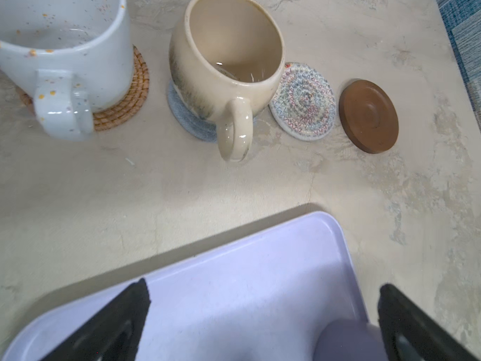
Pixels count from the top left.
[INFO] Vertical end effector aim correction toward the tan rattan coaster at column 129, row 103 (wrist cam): up
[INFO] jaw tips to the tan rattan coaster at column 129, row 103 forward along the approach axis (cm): 17.4
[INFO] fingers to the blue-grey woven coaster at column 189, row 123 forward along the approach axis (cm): 18.2
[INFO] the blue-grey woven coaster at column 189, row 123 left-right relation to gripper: left
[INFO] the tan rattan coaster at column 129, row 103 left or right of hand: left
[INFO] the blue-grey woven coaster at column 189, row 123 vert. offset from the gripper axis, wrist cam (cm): 1.0 up
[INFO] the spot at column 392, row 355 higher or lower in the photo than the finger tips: lower
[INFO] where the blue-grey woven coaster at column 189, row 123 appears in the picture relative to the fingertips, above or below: above
